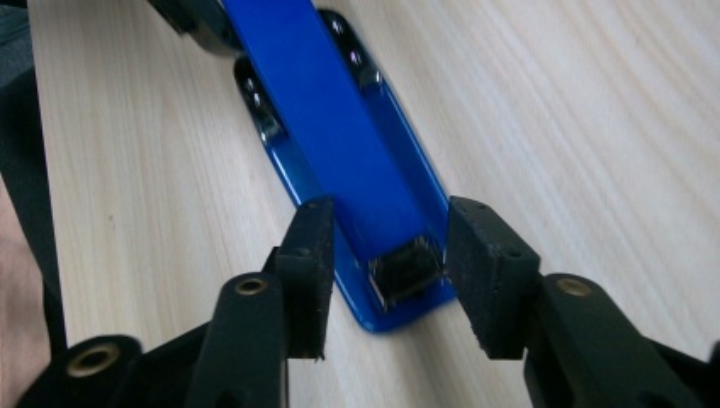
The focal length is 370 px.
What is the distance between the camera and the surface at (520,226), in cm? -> approximately 13.6 cm
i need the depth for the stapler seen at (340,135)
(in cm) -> approximately 9.7 cm
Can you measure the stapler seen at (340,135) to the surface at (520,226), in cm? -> approximately 8.0 cm
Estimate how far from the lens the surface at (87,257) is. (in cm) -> approximately 16.4 cm
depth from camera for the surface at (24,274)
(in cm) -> approximately 18.9 cm
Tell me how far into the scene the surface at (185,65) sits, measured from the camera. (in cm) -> approximately 18.1 cm
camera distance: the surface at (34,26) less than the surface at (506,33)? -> nope
